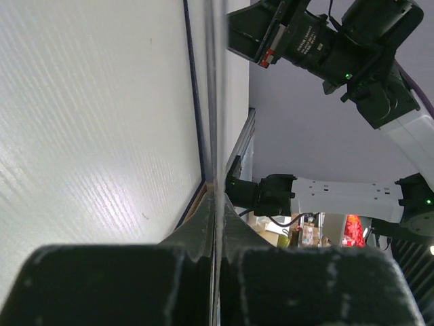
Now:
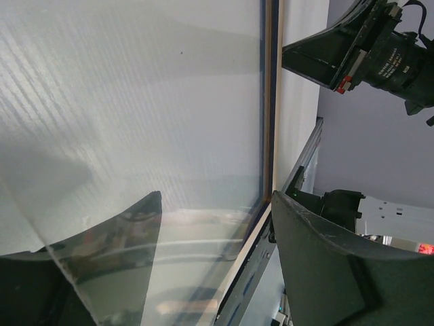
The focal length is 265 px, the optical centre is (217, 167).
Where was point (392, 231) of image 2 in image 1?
[322, 207]
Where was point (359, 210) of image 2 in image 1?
[292, 191]
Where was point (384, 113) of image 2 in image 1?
[308, 100]
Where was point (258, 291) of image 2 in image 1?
hidden
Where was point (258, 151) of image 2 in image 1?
[191, 141]
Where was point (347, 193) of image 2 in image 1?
[281, 177]
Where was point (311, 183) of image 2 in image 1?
[249, 172]
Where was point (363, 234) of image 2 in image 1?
[298, 213]
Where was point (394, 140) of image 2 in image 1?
[318, 125]
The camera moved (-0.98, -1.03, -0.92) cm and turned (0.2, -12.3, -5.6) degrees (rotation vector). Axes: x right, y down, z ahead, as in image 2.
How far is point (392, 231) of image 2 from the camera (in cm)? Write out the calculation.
Match in image 1: (322, 207)
Lens distortion: small
Corrected for the turn = (322, 207) rotated by (-0.2, 12.3, 5.6) degrees = (390, 227)
Disparity in y = 227 - 231 = -4 px, too small to triangulate
Depth: about 45.1 cm
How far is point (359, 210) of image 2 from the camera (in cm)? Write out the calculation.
Match in image 1: (292, 191)
Lens distortion: small
Corrected for the turn = (292, 191) rotated by (-0.2, 12.3, 5.6) degrees = (355, 205)
Disparity in y = 205 - 210 = -5 px, too small to triangulate
Depth: about 49.6 cm
